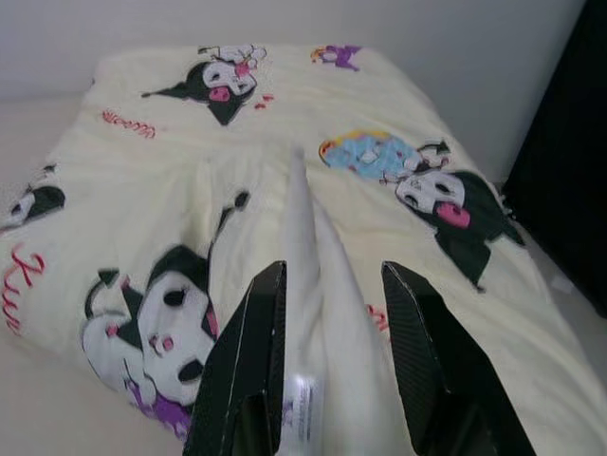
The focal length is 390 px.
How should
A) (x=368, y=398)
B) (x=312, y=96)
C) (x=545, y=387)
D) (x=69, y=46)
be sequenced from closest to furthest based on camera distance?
(x=368, y=398) → (x=545, y=387) → (x=312, y=96) → (x=69, y=46)

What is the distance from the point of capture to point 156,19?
82.6 centimetres

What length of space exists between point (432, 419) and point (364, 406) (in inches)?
6.67

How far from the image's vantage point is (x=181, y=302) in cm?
34.9

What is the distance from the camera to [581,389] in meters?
0.34

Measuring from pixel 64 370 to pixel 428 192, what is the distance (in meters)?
0.48

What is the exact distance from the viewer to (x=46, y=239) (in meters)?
0.40

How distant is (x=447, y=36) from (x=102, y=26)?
2.562 feet

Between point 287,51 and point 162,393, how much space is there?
2.363 ft

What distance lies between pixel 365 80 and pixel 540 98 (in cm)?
67.4

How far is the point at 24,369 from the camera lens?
1.340ft

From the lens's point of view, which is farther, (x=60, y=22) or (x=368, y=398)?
(x=60, y=22)

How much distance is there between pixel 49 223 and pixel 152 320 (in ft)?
0.60

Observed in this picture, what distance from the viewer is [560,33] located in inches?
37.97

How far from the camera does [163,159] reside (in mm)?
609

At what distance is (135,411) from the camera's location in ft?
1.22

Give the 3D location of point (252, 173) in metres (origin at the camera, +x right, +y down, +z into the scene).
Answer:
(-0.050, -0.051, 0.390)

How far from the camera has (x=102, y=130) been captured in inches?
26.63

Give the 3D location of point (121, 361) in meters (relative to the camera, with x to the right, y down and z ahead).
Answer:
(-0.154, 0.116, 0.329)

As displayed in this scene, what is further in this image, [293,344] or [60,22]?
[60,22]

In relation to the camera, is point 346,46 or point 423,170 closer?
point 423,170

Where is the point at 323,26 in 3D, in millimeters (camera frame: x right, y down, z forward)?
(48, -452, 881)

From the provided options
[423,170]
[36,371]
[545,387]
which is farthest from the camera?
[423,170]
